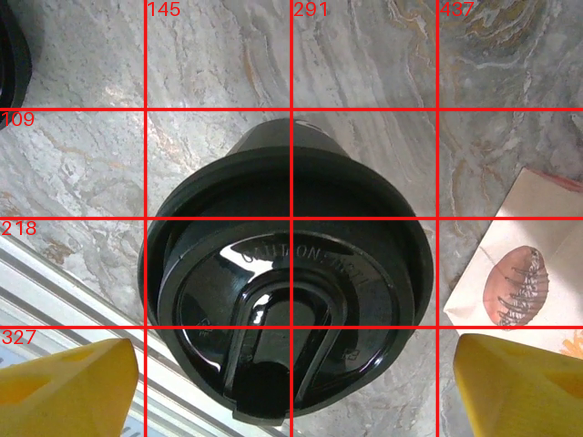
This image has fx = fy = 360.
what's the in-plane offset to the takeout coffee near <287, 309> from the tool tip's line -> Left by 0.002 m, up by 0.011 m
